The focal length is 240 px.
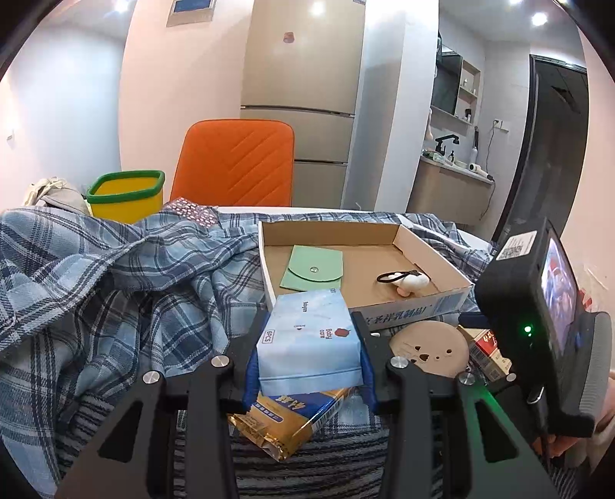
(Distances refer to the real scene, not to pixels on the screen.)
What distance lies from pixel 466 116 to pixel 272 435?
93.05 inches

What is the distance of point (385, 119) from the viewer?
1.127 m

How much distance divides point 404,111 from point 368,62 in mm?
570

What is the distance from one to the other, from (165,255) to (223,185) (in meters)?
0.454

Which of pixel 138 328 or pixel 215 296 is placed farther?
pixel 215 296

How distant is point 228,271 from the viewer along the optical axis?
0.293 m

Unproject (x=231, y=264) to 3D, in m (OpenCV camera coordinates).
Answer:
(-0.100, 0.011, 0.304)

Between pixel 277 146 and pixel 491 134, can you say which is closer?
pixel 277 146

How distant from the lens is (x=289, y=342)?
0.299 feet

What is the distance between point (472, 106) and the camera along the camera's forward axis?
4.548ft

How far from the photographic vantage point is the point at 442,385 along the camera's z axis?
6.3 cm

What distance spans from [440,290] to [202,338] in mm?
304

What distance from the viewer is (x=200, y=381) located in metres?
0.063

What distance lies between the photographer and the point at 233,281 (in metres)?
0.277

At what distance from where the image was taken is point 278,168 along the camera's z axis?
592 millimetres

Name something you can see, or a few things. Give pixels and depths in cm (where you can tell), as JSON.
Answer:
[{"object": "green pouch", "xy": [313, 267], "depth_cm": 29.9}, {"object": "beige fridge", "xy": [303, 103], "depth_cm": 88.1}, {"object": "cardboard tray", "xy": [422, 306], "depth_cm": 22.3}, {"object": "white hair tie", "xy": [406, 283]}, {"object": "sink counter", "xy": [449, 184], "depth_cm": 131.4}, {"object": "gold cigarette pack", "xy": [291, 422], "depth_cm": 10.9}]

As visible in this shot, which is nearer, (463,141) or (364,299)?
(364,299)

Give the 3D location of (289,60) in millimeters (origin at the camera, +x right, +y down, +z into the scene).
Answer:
(-73, -842, 753)
